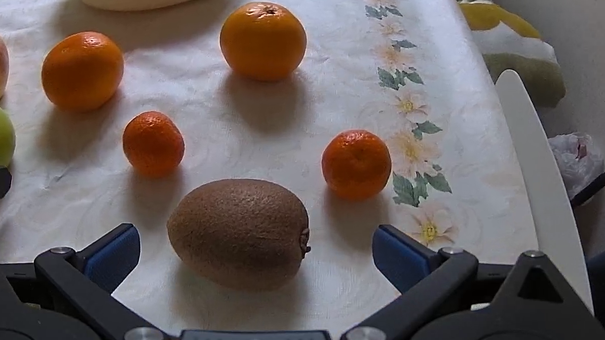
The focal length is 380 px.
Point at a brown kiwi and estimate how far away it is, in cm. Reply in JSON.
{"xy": [238, 235], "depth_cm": 14.3}
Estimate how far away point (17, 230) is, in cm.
17.5
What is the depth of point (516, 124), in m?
0.206
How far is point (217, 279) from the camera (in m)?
0.151
